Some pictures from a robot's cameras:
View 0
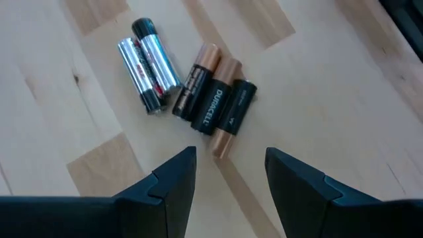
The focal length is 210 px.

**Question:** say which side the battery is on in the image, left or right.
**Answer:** left

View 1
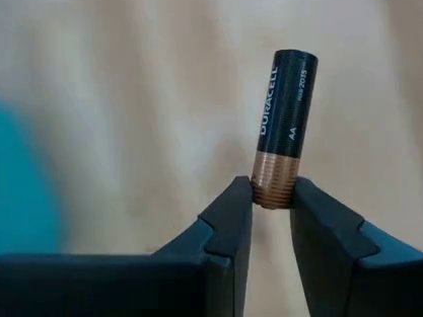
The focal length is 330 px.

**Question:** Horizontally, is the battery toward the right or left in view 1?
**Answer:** right

